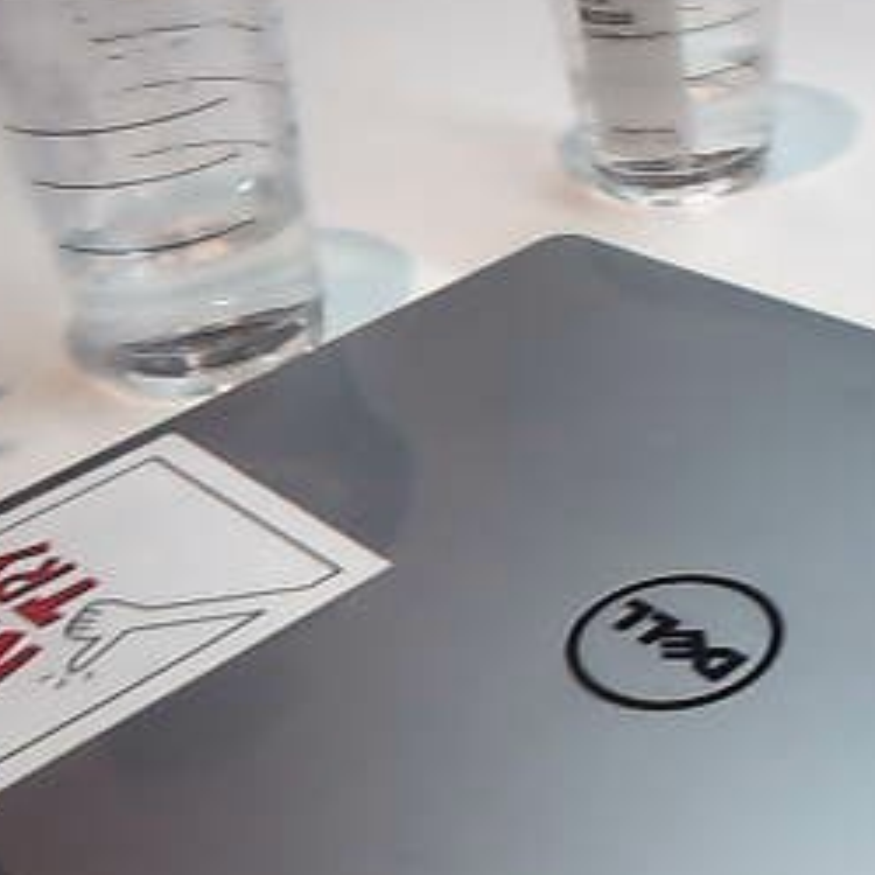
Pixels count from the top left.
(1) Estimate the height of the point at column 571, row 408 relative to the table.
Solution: Approx. 0.023 metres
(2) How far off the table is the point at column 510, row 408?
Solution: Approx. 0.023 metres
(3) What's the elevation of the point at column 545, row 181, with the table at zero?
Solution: Approx. 0.000 metres
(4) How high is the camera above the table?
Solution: Approx. 0.204 metres
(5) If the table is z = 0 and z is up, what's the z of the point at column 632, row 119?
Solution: Approx. 0.028 metres
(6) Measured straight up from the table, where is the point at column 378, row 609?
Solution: Approx. 0.023 metres
